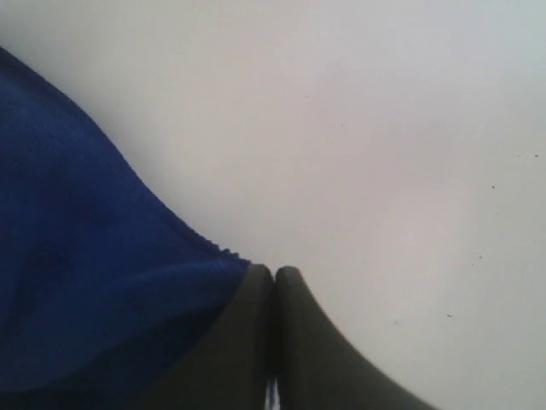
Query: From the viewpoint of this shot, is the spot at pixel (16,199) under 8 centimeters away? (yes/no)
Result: No
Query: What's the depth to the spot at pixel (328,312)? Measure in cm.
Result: Its depth is about 24.4 centimeters.
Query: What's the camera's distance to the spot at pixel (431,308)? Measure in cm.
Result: That's 27.2 centimeters.
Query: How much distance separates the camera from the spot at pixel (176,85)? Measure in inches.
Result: Somewhere near 8.3 inches.
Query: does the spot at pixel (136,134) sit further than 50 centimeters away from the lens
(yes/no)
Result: No
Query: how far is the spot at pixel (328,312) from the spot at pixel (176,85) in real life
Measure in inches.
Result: It comes to 5.9 inches.
